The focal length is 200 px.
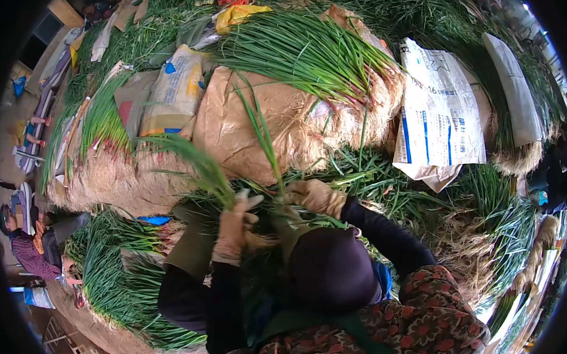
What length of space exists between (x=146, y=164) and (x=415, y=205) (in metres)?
0.976

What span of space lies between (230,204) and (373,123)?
0.468 m

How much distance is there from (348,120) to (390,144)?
0.206 m

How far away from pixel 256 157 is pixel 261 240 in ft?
0.798

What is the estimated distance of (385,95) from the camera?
0.480m

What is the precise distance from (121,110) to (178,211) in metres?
0.475

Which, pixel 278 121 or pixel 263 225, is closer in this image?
pixel 278 121

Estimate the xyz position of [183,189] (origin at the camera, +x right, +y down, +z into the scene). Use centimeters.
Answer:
(-34.8, 4.1, 61.4)

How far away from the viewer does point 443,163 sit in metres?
0.558

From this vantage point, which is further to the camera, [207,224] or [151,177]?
[207,224]

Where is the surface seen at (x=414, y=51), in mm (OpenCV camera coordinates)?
(551, -539, 556)

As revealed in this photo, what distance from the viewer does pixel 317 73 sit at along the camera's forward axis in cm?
49.8

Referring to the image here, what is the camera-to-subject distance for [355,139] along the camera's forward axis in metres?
0.581

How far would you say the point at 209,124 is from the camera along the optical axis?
0.562 m

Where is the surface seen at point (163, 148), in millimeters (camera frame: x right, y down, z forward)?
(-384, -94, 535)

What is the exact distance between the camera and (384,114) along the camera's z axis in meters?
0.498

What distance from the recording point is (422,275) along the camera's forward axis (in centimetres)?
22.0

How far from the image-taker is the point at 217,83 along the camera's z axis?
571mm

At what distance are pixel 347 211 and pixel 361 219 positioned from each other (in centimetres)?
3.3

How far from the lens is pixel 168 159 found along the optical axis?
0.545 meters

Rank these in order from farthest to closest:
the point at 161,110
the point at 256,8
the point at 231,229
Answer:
the point at 256,8
the point at 161,110
the point at 231,229

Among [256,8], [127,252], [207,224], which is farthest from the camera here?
[256,8]

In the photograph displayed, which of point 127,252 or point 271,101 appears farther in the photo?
point 127,252
